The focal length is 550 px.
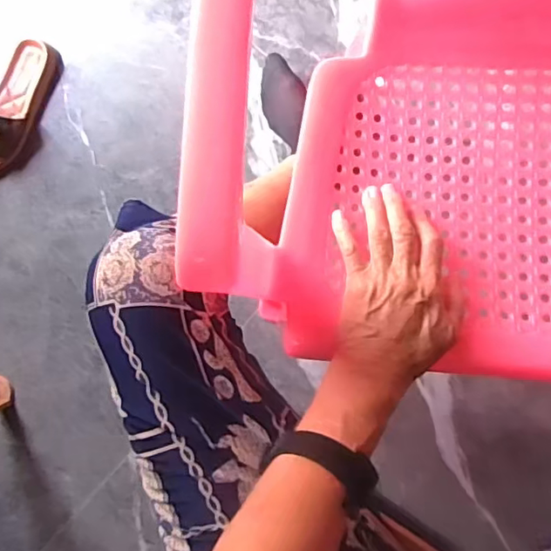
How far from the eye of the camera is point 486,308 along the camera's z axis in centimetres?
46.5

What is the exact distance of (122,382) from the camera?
0.44 metres

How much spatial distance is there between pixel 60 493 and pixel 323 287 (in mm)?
597

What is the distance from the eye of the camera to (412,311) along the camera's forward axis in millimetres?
427

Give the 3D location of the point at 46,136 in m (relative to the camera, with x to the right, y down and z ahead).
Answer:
(-0.349, -0.213, 0.815)

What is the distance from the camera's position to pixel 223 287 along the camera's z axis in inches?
12.33

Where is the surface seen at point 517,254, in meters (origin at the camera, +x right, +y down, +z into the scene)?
(0.202, -0.020, 0.472)

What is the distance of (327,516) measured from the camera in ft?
1.12

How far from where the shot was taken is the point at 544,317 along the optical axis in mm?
462

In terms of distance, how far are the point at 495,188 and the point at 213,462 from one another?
1.053 ft

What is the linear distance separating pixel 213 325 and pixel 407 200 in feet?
0.65

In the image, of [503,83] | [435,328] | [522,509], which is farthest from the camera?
[522,509]

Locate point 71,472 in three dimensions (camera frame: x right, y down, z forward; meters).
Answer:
(-0.300, 0.284, 0.839)

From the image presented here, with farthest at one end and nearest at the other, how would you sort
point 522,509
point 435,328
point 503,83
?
point 522,509 > point 503,83 > point 435,328

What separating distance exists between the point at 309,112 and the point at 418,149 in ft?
0.33

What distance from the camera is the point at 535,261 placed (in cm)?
47.1

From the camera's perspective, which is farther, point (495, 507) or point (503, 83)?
point (495, 507)

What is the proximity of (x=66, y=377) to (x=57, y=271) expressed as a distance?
0.529 feet

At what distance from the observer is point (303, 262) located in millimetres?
459

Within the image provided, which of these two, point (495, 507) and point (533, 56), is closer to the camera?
point (533, 56)

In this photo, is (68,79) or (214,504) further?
(68,79)

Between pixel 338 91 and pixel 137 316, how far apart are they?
0.824 ft

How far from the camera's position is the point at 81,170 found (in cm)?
81.6
